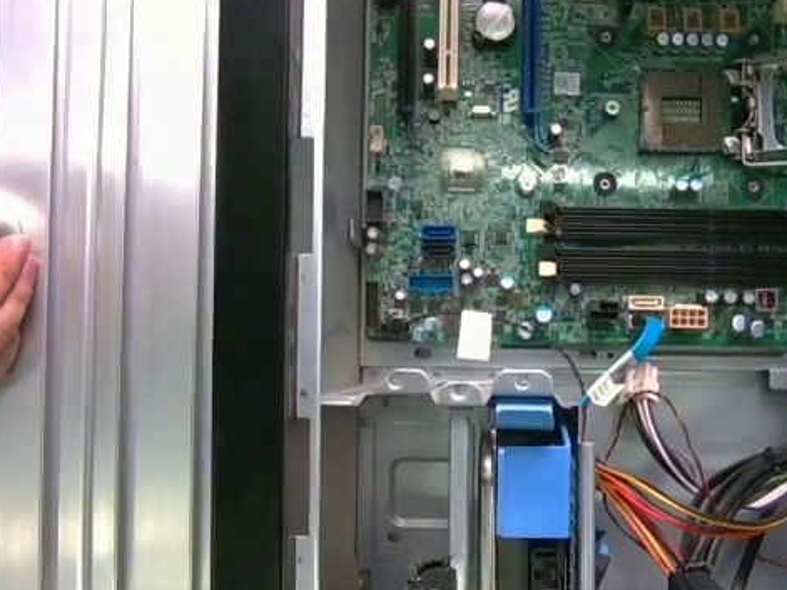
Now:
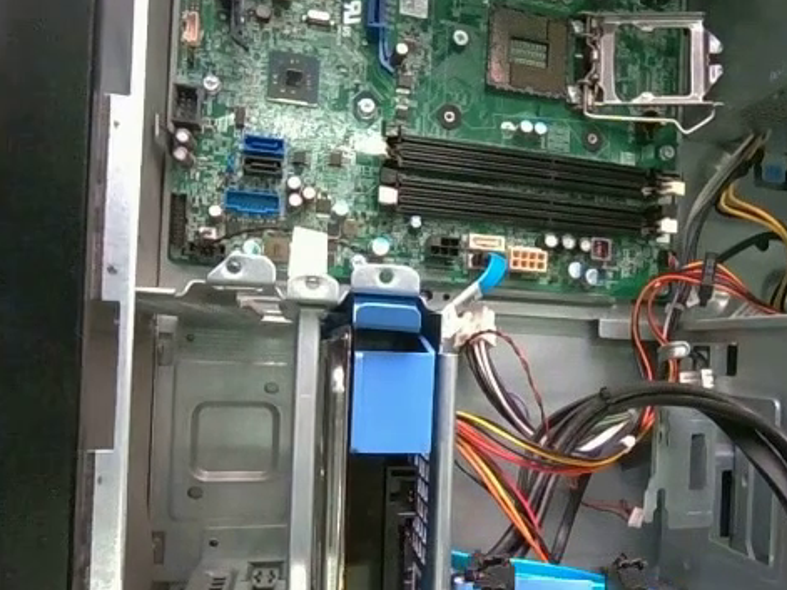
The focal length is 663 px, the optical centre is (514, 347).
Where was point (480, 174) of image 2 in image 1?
[637, 237]
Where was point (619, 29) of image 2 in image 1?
[777, 71]
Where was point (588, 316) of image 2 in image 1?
[758, 366]
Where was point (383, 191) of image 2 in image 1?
[543, 265]
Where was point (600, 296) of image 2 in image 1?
[770, 346]
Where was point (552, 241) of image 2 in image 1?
[713, 296]
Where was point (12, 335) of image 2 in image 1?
[236, 450]
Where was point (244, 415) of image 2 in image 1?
[432, 469]
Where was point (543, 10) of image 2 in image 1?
[695, 65]
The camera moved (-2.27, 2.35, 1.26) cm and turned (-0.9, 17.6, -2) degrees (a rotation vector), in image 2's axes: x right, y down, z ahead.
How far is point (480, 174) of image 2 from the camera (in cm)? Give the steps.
Match in image 1: (637, 237)
Lens distortion: small
Corrected for the turn = (637, 237) rotated by (0.9, -17.6, 2) degrees = (436, 228)
Shift in y = 228 - 174 = 54 px
Pixels from centre = 228 - 347 = -119 px
Depth = (focal length * move down - pixels from centre * move ahead) / shift = (663 * 2.35 - (-119) * 1.26) / 54 = (1558.05 - (-149.94)) / 54 = 1707.99 / 54 = 31.6 cm
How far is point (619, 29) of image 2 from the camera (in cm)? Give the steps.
Match in image 1: (777, 71)
Lens distortion: small
Corrected for the turn = (777, 71) rotated by (0.9, -17.6, 2) degrees = (571, 84)
Shift in y = 84 - 29 = 55 px
Pixels from centre = 84 - 347 = -263 px
Depth = (focal length * move down - pixels from centre * move ahead) / shift = (663 * 2.35 - (-263) * 1.26) / 55 = (1558.05 - (-331.38)) / 55 = 1889.43 / 55 = 34.4 cm
